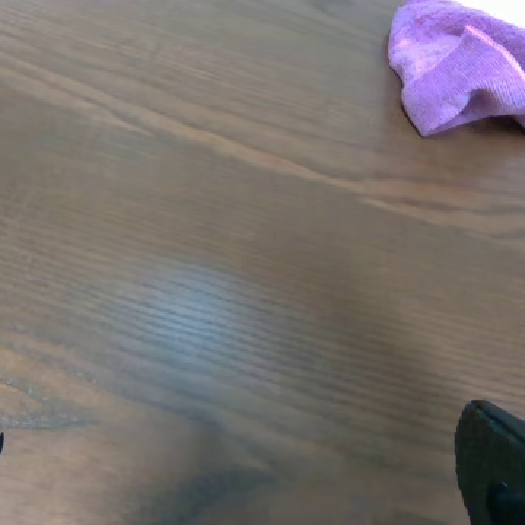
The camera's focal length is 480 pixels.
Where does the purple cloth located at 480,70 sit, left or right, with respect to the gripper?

right

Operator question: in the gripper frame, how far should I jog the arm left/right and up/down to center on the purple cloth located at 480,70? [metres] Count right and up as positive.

0.173, 0.056

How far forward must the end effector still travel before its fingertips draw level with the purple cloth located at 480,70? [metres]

0.276

